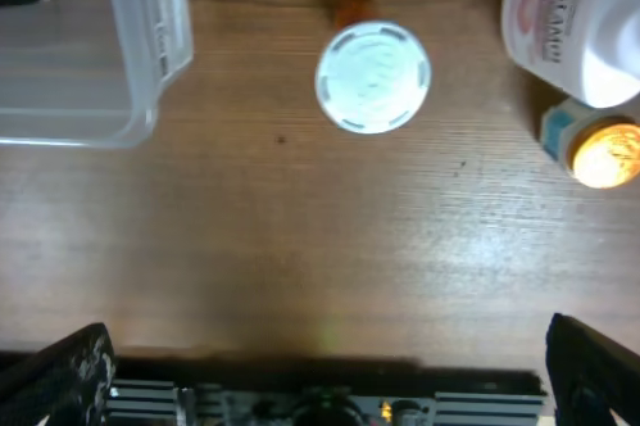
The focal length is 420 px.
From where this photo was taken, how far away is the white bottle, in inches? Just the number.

5.8

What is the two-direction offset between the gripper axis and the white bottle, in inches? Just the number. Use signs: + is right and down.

(+4.2, -2.5)

